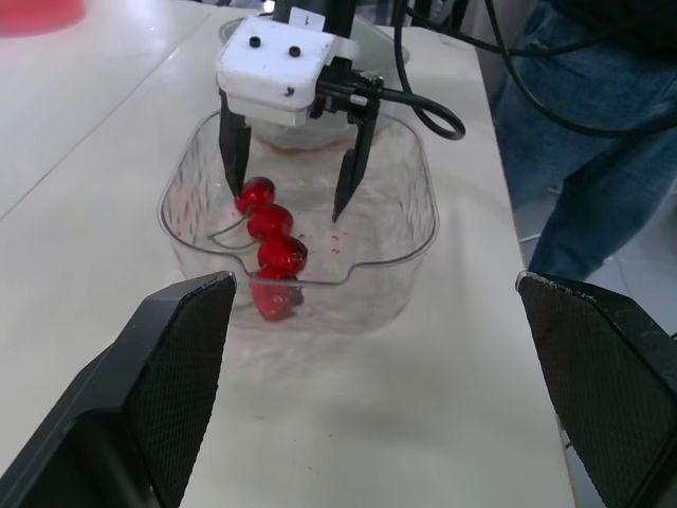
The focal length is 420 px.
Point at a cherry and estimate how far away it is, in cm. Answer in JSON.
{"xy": [257, 193], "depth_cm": 30.9}
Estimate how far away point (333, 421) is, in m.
0.218
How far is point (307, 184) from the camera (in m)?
0.345
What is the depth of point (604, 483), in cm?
6.9
